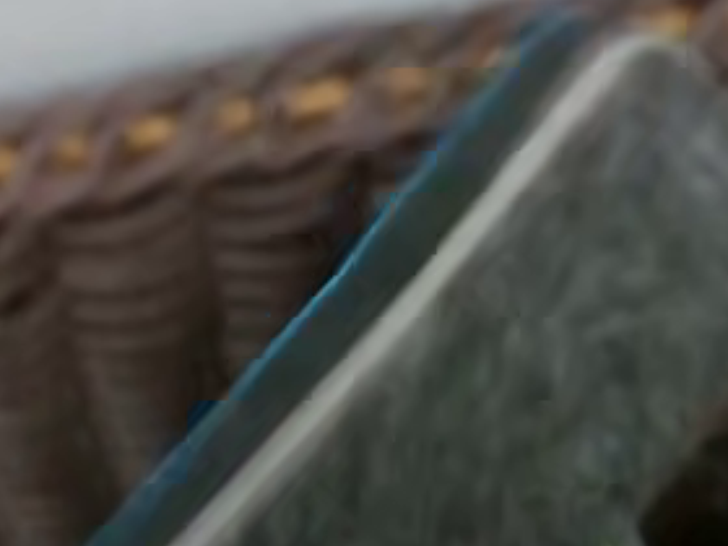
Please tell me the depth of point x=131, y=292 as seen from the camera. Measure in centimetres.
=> 21.8 cm.
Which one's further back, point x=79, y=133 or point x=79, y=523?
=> Point x=79, y=523.
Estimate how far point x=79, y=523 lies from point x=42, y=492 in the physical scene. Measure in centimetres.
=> 1.1 cm.
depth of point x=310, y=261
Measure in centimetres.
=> 22.3 cm.
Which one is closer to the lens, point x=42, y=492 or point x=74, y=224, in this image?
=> Point x=74, y=224.
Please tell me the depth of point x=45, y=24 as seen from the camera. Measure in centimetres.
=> 22.4 cm.
